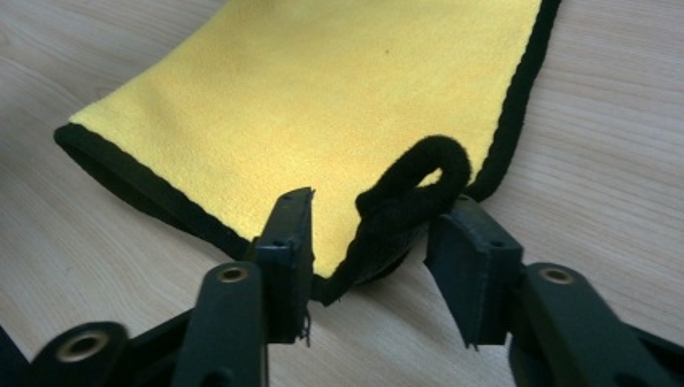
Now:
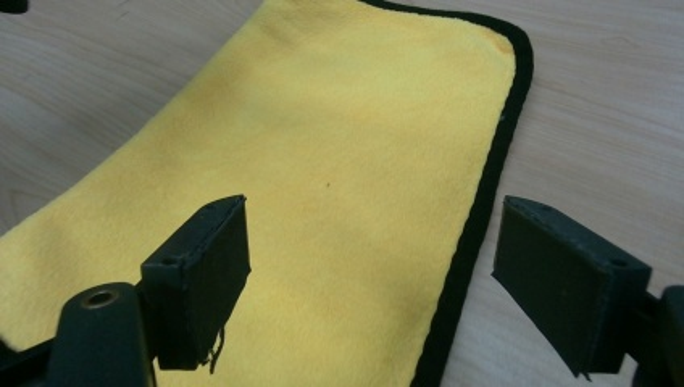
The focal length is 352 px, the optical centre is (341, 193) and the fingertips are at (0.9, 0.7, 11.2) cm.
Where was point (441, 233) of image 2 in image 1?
[495, 75]
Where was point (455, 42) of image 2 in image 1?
out of view
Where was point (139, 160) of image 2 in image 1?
[214, 41]
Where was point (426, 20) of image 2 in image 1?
out of view
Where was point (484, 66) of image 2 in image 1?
out of view
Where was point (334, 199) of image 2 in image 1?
[394, 61]
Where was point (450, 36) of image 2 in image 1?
out of view
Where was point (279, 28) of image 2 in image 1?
out of view
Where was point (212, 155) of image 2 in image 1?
[276, 39]
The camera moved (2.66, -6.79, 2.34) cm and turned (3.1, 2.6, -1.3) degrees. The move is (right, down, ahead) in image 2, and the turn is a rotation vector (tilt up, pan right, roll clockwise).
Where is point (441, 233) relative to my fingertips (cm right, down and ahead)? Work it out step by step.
In image 1: (495, 75)
Lens distortion: small
Without the rotation = (495, 75) rotated by (-3.1, -2.6, 1.3) degrees = (476, 101)
Shift in y = 101 - 233 = -132 px
Pixels from centre = 101 - 193 = -92 px
Depth = (focal length * move down - pixels from centre * move ahead) / shift = (352 * (-6.79) - (-92) * 2.34) / (-132) = (-2390.08 - (-215.28)) / (-132) = -2174.8 / (-132) = 16.5 cm
Right of the camera = (x - centre x) * depth / focal length = (441 - 341) * 16.5 / 352 = 4.7 cm
Down from the camera = (y - centre y) * depth / focal length = (233 - 193) * 16.5 / 352 = 1.9 cm
Offset = (right, down, depth) - fingertips = (4.7, 1.9, 16.5) - (0.9, 0.7, 11.2) = (3.8, 1.2, 5.3) cm
Between the fingers? no
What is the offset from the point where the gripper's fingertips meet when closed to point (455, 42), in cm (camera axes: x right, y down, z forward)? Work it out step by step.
In image 1: out of view, so can't triangulate
Estimated depth: about 22.8 cm
Right of the camera = (x - centre x) * depth / focal length = (455 - 341) * 22.8 / 352 = 7.4 cm
Down from the camera = (y - centre y) * depth / focal length = (42 - 193) * 22.8 / 352 = -9.8 cm
Offset = (right, down, depth) - fingertips = (7.4, -9.8, 22.8) - (0.9, 0.7, 11.2) = (6.5, -10.5, 11.6) cm
Between the fingers? no
